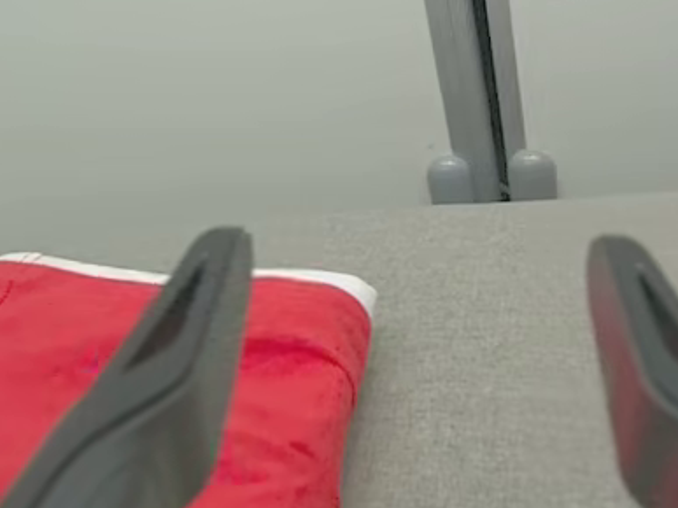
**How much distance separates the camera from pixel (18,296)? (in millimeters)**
338mm

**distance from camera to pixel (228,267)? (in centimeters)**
9.8cm

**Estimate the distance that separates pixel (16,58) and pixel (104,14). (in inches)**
4.3in

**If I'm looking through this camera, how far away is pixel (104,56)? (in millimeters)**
777mm

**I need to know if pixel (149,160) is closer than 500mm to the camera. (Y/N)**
N

